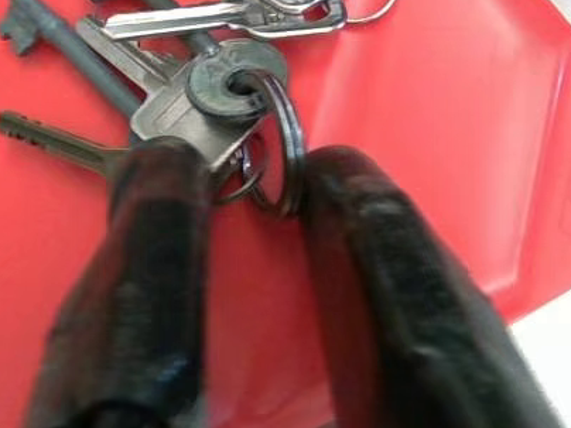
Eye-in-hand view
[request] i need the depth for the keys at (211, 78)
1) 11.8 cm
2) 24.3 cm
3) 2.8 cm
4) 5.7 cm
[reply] 1
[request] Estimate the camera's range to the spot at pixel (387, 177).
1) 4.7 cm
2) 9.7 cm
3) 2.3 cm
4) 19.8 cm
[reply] 2
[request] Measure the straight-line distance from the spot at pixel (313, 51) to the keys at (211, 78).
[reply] 2.2 cm
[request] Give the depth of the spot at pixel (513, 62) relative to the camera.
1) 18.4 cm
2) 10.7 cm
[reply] 2
